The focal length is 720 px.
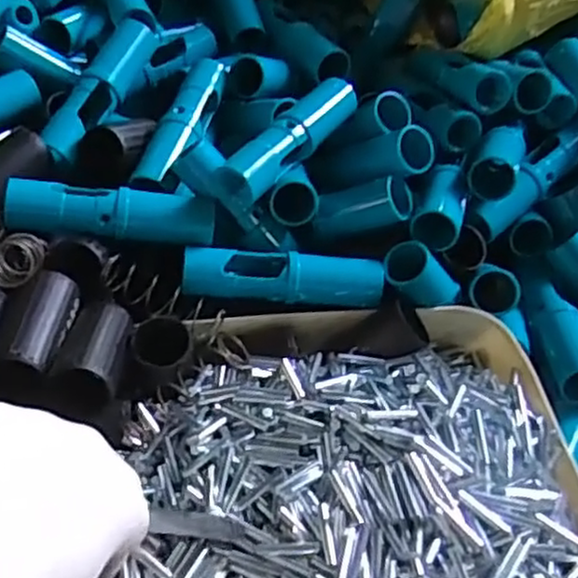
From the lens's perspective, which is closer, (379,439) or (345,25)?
(379,439)

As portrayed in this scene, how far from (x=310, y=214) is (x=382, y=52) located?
207 mm

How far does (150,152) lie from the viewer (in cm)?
45.2

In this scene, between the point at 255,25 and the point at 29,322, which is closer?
the point at 29,322

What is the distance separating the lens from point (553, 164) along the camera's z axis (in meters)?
0.501

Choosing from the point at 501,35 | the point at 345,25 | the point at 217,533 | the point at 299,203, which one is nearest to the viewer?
the point at 217,533

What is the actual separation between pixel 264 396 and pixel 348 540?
92mm

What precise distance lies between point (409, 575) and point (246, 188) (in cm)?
22.1

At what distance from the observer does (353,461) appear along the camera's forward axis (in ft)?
1.161

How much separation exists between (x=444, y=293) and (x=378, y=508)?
156 mm

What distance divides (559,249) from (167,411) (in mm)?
284

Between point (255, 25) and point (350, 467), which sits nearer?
point (350, 467)

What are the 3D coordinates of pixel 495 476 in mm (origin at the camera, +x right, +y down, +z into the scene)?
(101, 92, 356)

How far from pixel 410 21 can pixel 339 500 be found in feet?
1.320

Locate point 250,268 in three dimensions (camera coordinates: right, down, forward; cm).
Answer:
(-2.3, -1.2, 43.5)

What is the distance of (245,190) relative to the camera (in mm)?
415

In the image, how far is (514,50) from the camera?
0.539m

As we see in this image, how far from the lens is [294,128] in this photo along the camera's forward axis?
0.445 meters

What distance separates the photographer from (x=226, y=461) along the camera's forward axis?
0.359 metres

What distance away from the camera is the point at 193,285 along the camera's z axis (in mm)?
416

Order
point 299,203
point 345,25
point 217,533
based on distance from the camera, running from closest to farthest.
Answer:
1. point 217,533
2. point 299,203
3. point 345,25

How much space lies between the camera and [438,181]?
0.461 metres

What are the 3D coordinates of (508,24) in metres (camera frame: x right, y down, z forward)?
(0.154, -0.186, 0.503)
